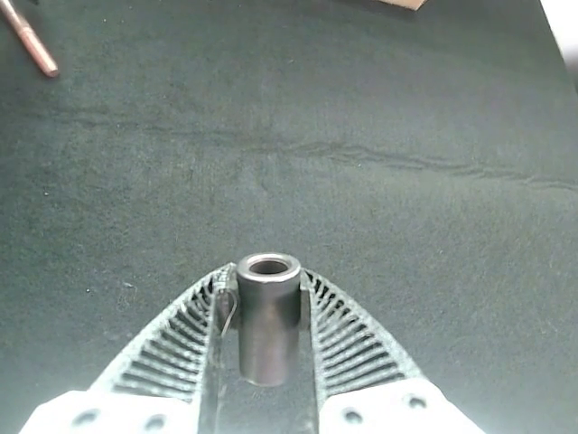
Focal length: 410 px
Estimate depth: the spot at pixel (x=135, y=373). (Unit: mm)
88 mm or so.

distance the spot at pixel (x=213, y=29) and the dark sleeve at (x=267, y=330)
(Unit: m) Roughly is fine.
~0.30 m

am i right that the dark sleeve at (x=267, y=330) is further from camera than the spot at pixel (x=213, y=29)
No.

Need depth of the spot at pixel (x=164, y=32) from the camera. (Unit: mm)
Close to 330 mm.

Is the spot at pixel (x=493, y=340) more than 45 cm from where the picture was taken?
No.

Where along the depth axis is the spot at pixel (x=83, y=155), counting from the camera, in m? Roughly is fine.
Approximately 0.27 m.

